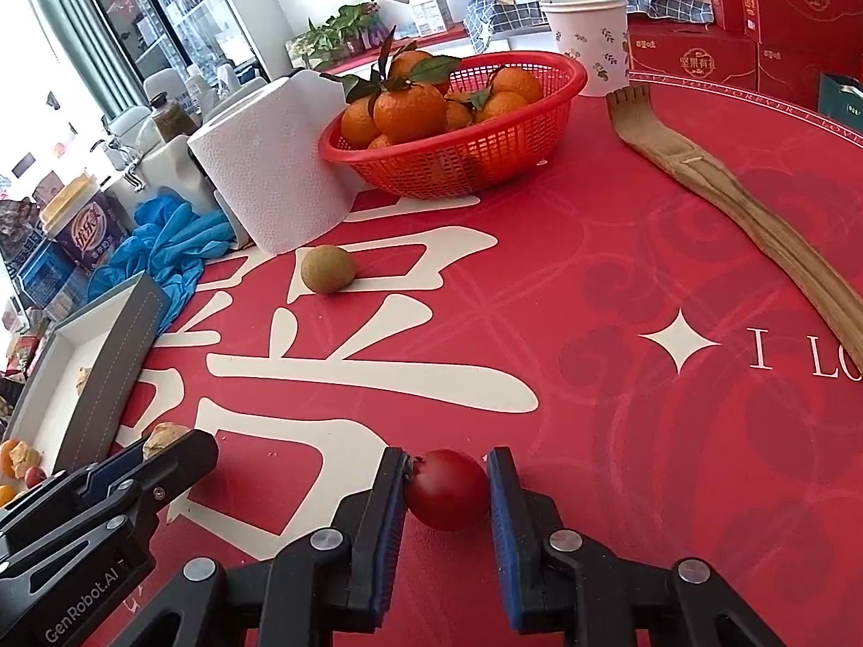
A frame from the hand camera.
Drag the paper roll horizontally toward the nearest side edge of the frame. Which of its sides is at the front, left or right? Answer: left
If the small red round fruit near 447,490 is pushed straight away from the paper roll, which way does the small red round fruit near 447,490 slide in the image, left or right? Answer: right
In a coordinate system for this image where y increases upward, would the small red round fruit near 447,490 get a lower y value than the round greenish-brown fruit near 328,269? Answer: yes
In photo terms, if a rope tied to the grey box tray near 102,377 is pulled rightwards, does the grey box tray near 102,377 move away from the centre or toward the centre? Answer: toward the centre
